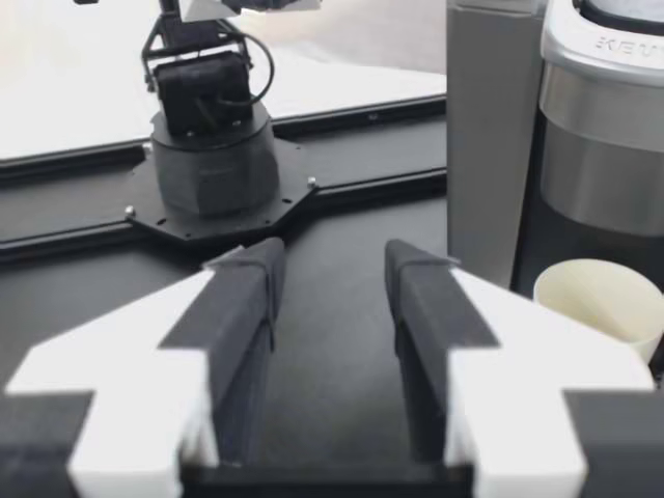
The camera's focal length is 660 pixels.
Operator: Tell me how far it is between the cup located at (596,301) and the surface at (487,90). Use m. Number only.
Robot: 0.163
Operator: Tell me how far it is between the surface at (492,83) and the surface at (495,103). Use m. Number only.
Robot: 0.013
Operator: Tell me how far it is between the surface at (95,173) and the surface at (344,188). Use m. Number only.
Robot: 0.309
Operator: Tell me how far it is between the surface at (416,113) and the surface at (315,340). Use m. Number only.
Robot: 0.414
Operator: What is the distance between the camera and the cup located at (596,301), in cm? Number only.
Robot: 44.8
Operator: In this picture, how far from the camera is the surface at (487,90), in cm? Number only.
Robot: 40.2
